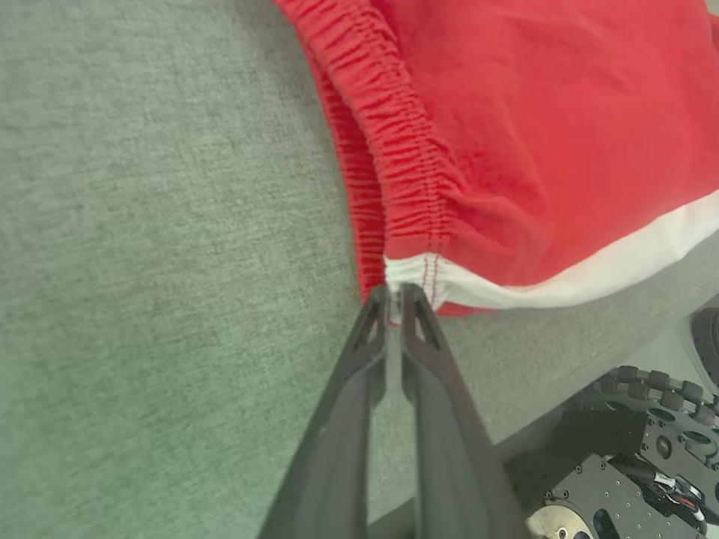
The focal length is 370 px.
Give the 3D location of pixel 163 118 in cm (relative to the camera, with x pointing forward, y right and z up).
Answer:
(10.4, -5.3, 4.1)

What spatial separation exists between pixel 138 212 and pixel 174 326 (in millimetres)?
31

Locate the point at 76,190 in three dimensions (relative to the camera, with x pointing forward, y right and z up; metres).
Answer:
(0.094, -0.070, 0.020)

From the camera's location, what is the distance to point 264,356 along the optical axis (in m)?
0.102

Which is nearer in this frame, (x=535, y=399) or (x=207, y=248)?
(x=207, y=248)

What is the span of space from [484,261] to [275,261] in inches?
2.77

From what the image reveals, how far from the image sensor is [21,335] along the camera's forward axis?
0.280ft

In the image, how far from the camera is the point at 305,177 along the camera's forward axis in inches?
4.50

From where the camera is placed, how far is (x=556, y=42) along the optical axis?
16.4 cm

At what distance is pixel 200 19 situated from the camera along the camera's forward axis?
113mm

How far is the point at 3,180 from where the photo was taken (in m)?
0.089

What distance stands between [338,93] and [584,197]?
0.121 meters

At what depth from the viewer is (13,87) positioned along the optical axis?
0.307 feet

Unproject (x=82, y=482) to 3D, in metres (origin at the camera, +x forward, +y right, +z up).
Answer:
(0.085, -0.065, -0.050)

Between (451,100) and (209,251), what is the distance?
9.2 cm

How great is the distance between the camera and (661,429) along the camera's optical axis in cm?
36.6

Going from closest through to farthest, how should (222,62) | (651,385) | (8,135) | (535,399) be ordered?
(8,135), (222,62), (535,399), (651,385)

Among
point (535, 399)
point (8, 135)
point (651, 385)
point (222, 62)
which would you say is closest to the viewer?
point (8, 135)

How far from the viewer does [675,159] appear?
187 mm

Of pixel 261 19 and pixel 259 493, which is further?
pixel 261 19

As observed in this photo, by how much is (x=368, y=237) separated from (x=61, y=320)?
0.267ft

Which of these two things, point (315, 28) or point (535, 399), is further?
point (535, 399)
